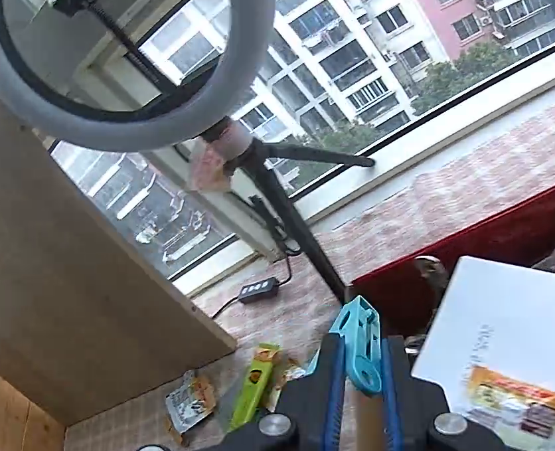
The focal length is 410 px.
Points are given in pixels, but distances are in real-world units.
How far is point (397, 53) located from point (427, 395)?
0.418 meters

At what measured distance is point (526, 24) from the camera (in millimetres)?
370

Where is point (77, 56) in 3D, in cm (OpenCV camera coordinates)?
(-20.2, -16.1, 33.9)

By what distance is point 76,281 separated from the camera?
1.500 feet

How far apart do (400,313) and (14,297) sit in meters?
0.525

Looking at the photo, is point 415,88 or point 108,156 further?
point 108,156

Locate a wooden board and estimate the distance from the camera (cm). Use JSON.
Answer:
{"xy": [50, 275], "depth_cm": 46.0}

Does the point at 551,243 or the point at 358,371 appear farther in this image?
the point at 551,243

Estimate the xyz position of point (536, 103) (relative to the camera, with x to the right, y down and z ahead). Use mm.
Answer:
(287, -145, 381)

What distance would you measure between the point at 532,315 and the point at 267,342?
319mm

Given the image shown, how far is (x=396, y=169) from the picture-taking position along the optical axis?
0.463 meters

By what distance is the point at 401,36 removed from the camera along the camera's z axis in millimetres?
404

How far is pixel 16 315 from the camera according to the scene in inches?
20.54

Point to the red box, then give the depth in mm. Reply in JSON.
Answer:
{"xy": [494, 221], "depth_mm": 239}

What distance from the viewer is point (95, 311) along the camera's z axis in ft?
1.578

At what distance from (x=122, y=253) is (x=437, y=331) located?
1.091 ft

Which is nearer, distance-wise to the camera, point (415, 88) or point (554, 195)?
point (554, 195)

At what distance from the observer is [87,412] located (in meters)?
0.649

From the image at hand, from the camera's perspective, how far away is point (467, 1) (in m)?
0.366
